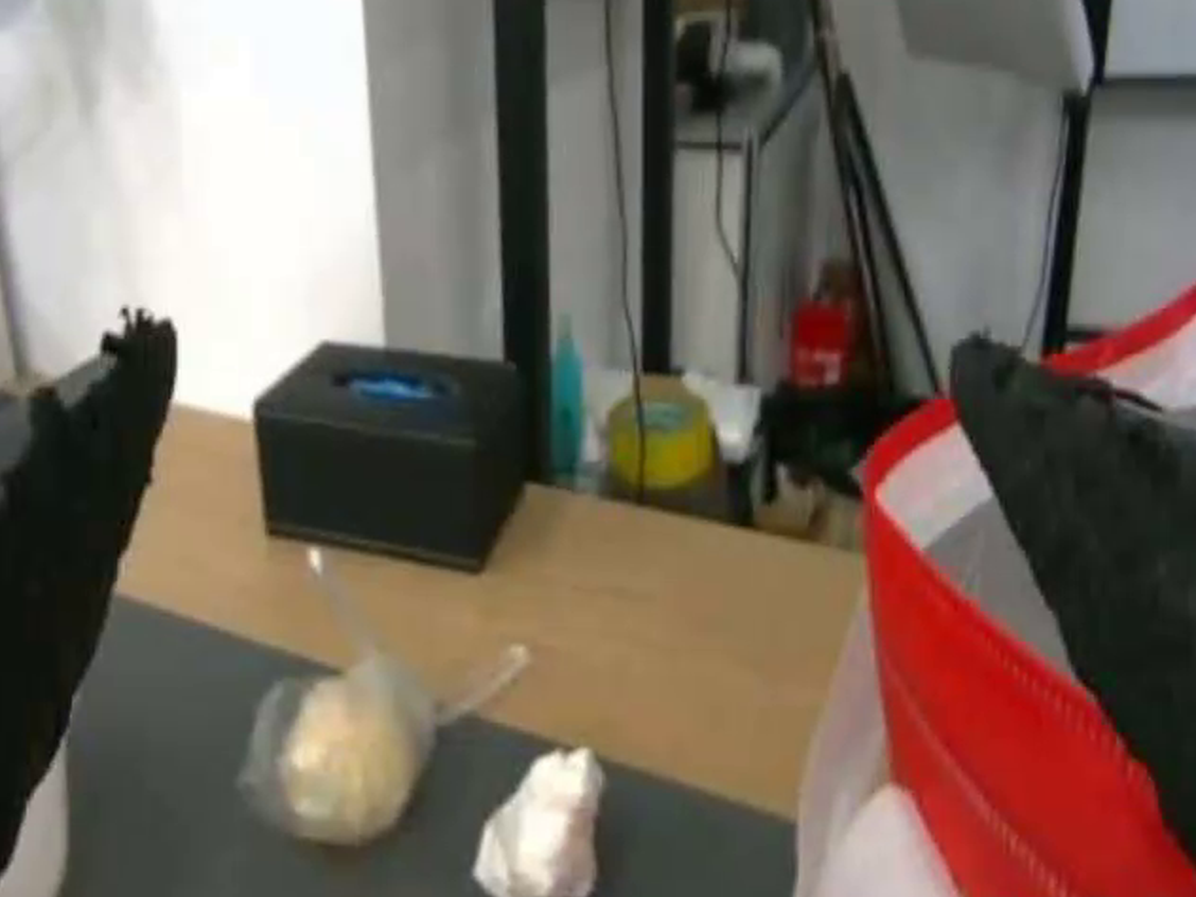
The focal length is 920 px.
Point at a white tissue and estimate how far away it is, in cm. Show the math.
Pixel: (534, 867)
Edges: (484, 828), (592, 837)
Size in pixels = √((592 - 484)² + (837 - 828)²) = 108 px
Physical size ≈ 5.8 cm
Depth = focal length · physical size / size in pixels = 920 · 5.8 / 108 = 49.4 cm
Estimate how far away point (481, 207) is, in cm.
107.4
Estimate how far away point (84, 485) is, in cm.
10.1
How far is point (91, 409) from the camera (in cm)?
10.3
